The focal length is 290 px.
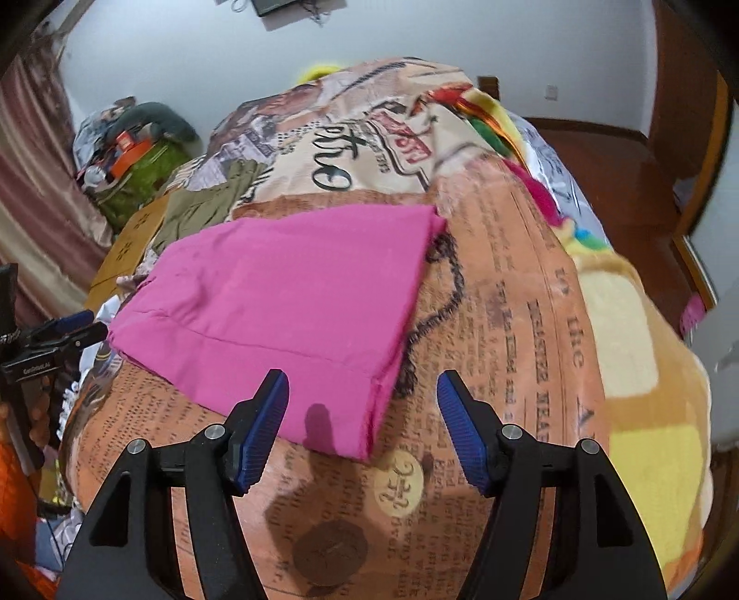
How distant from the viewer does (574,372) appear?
14.5 centimetres

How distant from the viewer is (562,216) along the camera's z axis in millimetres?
236

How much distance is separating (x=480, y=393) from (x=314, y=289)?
0.481ft

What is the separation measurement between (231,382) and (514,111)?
1843 mm

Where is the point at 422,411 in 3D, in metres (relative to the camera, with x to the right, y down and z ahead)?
(0.041, 0.069, 0.175)

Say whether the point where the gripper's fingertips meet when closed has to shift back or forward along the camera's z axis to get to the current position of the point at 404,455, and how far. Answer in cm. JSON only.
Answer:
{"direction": "forward", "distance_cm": 2.4}

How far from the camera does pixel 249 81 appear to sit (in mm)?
1109

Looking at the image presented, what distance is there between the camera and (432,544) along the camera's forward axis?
11.3cm

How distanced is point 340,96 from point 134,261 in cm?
68.8

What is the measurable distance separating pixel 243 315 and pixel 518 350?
0.211 meters

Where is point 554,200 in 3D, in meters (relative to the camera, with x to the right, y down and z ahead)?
(0.214, -0.117, 0.246)

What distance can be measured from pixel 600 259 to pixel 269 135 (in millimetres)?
735

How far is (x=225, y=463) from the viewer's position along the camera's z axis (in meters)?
0.063

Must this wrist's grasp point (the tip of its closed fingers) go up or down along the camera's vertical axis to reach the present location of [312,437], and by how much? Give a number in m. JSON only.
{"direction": "down", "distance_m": 0.033}

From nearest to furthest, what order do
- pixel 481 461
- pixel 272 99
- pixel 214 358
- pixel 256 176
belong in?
pixel 481 461
pixel 214 358
pixel 256 176
pixel 272 99

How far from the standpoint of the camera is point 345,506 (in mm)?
123

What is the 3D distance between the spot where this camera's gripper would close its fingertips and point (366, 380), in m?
0.034

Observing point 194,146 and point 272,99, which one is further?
point 194,146

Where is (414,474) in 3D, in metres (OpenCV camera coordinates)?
(0.032, 0.100, 0.146)

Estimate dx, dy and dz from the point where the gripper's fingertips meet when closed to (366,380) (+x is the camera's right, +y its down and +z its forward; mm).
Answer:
(2, 7, 33)

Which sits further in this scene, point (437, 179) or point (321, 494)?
point (437, 179)

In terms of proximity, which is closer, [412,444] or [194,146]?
[412,444]

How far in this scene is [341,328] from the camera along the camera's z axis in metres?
0.196

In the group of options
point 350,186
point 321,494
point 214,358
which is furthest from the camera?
point 350,186

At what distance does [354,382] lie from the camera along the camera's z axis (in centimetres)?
16.2

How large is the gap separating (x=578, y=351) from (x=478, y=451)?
141mm

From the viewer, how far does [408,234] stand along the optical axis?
10.29 inches
